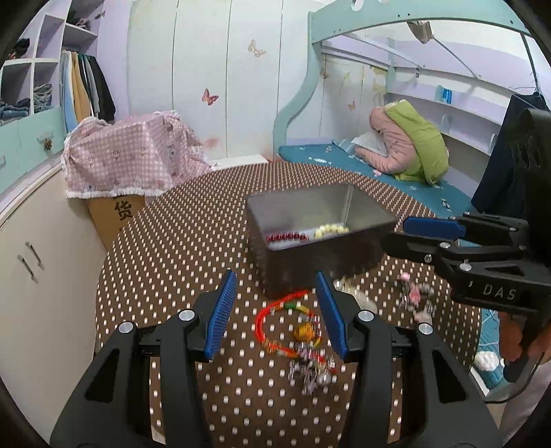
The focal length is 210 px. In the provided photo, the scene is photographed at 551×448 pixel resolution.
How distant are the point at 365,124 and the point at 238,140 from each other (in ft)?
3.912

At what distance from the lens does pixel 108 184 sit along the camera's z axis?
0.734 meters

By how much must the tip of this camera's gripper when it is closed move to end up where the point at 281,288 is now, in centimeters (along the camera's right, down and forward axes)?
(0.5, 2.5, 5.5)

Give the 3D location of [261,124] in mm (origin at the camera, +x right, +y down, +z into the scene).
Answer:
(-107, -758, 1516)

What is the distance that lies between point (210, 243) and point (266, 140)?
1503 mm

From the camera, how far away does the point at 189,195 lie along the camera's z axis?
0.373 m

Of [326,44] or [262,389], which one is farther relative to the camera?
[326,44]

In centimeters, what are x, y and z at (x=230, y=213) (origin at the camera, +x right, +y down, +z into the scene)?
(-7.1, -1.4, 32.5)

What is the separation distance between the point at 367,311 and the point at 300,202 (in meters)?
0.188

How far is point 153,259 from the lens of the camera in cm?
23.1

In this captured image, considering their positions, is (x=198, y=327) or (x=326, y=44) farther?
(x=326, y=44)

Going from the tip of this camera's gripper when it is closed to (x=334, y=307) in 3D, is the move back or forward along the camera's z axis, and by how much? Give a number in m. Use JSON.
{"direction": "back", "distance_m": 0.047}

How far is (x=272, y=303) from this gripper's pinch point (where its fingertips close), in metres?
0.074

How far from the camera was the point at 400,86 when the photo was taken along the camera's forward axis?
141.2 cm

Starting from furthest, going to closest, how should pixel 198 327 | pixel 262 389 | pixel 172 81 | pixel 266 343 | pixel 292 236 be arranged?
pixel 172 81, pixel 292 236, pixel 266 343, pixel 262 389, pixel 198 327

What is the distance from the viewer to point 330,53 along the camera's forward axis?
1263 mm

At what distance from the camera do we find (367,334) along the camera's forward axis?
63 mm

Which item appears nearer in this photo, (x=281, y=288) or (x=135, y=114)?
(x=281, y=288)

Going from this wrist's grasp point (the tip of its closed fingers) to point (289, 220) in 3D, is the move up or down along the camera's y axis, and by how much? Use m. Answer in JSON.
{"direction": "up", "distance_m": 0.037}

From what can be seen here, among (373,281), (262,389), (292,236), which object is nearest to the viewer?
(262,389)

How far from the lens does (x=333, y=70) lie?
4.521 feet

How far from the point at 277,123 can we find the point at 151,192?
1126mm

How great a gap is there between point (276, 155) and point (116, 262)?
1563 millimetres

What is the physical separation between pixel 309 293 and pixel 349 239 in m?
0.068

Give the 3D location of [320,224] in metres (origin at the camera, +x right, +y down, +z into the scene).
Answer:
(0.061, 0.003, 0.284)

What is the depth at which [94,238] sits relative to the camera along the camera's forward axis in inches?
31.44

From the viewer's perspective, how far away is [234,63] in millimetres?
1183
